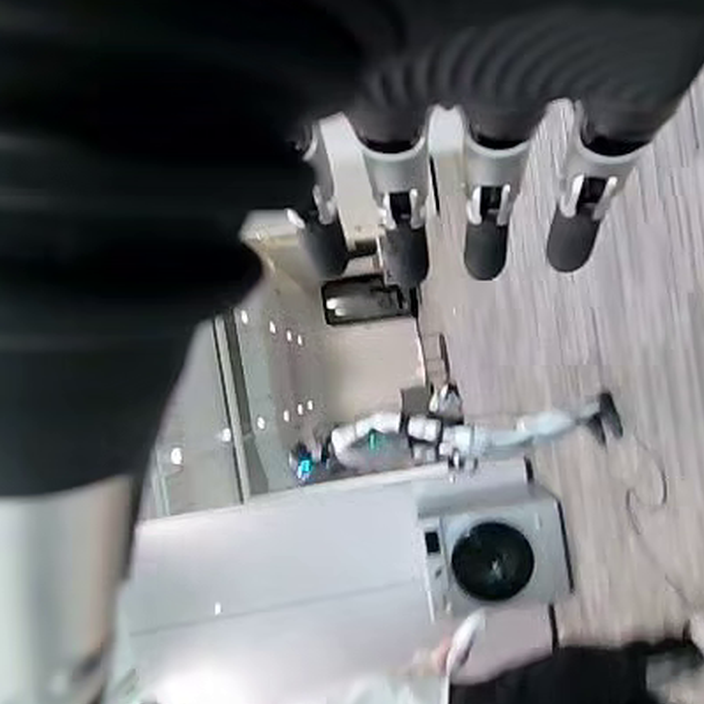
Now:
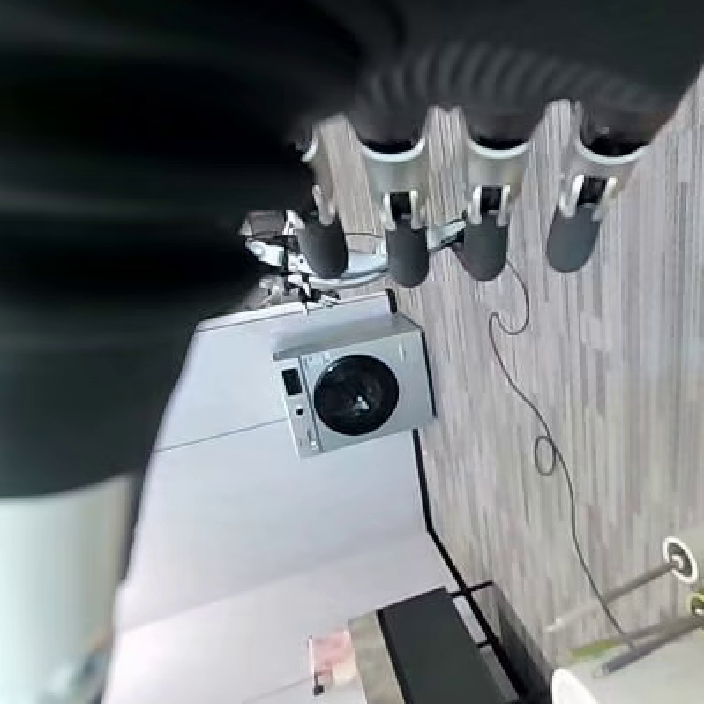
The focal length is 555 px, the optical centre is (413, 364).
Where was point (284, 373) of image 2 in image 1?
[427, 535]
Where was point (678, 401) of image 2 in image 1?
out of view
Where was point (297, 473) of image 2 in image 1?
[431, 637]
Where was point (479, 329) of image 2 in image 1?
[616, 504]
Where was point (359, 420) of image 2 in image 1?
[493, 587]
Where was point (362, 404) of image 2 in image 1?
[497, 572]
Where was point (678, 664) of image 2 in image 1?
out of view
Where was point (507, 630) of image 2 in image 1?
out of view
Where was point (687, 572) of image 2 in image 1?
out of view
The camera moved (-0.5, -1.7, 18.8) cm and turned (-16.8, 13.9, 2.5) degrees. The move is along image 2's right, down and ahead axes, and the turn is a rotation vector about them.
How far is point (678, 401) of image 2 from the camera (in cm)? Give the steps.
In image 1: out of view, so can't triangulate
Depth by eye ~ 101.7 cm
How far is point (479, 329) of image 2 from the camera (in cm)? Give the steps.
In image 1: (616, 504)
Lens distortion: small
With the camera's turn undone = (616, 504) rotated by (16.8, -13.9, -2.5) degrees = (471, 329)
Disparity in x = 471 - 479 = -8 px, too small to triangulate
Depth by eye ~ 176.3 cm
